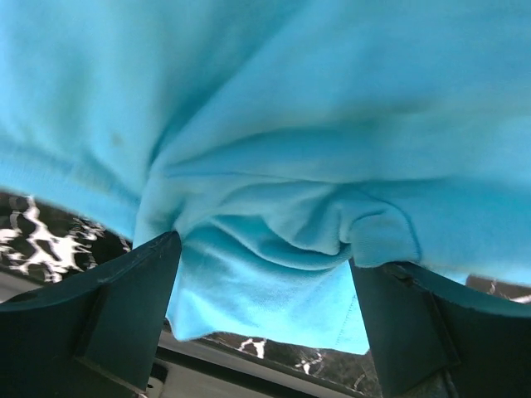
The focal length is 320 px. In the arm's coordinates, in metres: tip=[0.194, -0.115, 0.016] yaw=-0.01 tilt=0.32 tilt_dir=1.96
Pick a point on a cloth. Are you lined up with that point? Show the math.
Cloth: pixel (304, 136)
Where the gripper would land: (262, 243)
Error right in the image: about 0.015 m
Error up in the image: about 0.054 m
Image right, in the arm's axes = (cos(yaw), sin(yaw)) = (cos(-0.01), sin(-0.01)) = (1.000, -0.010)
Image up, in the arm's axes = (-sin(yaw), cos(yaw)) = (0.010, 1.000)
Move = error right * image right + error up * image up = 0.015 * (1.000, -0.010) + 0.054 * (0.010, 1.000) = (0.016, 0.054) m
New position = tip + move = (0.194, -0.115) + (0.016, 0.054) = (0.210, -0.061) m
Distance to move = sqrt(0.016^2 + 0.054^2) = 0.056 m
Lined up (within 0.02 m)? 0.056 >= 0.02, so no
